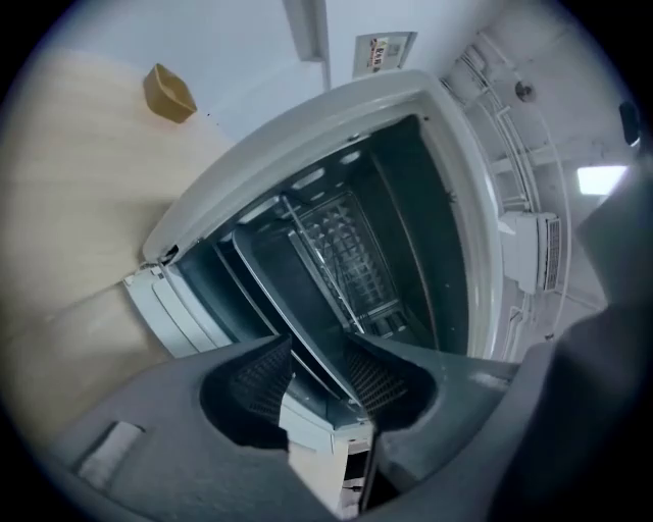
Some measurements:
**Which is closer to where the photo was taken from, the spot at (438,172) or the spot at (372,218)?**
The spot at (438,172) is closer to the camera.

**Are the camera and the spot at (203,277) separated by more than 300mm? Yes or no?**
No

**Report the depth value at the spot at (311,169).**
The camera is 94mm from the spot at (311,169).

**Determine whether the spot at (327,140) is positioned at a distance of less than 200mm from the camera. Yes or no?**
Yes

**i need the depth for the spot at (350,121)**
About 66mm.

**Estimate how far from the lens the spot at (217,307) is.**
Somewhere near 126mm.

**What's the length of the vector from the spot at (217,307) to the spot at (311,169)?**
I get 143mm.

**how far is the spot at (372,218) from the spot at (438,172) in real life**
Looks like 220mm.

